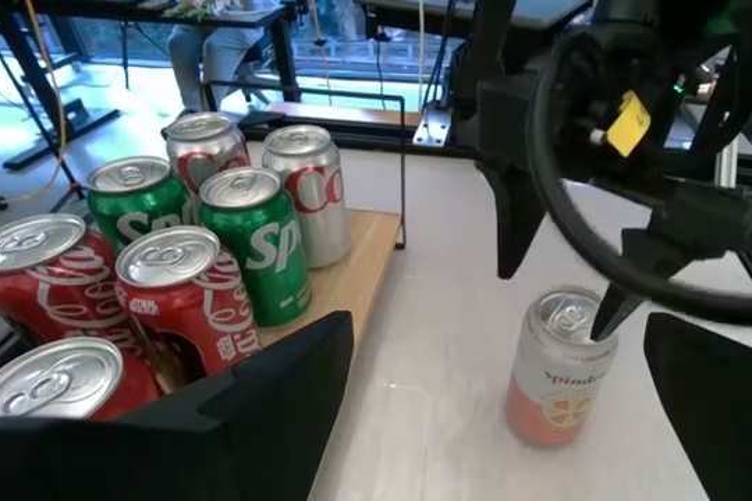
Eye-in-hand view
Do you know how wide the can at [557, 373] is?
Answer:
0.062 meters
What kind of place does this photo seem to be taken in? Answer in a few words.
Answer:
A robotics lab or workshop
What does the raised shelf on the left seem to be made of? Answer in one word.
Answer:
Wood
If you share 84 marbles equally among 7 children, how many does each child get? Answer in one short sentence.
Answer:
Each child gets 12 marbles.
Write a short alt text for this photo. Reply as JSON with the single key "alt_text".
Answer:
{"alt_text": "A robot gripper near a Spindrift can on a white table, with Coke, Sprite and Diet Coke cans grouped on the left."}
